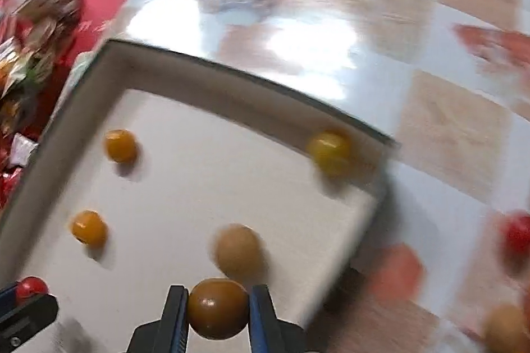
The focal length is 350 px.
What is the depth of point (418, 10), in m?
0.173
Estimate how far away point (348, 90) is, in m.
0.184
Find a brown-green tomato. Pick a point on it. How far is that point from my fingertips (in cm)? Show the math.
Where the fingertips would meet: at (219, 305), depth ~ 12.9 cm
Brown-green tomato: at (218, 307), depth ~ 10.9 cm
Ahead = object depth - fingertip depth = 10.9 - 12.9 = -2.0 cm
Right of the fingertips ~ -0.1 cm
Down from the fingertips ~ -0.5 cm
Total distance = sqrt(ahead**2 + right**2 + down**2) = sqrt((-2.0)**2 + (-0.1)**2 + (-0.5)**2) = 2.1 cm
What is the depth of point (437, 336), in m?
0.139
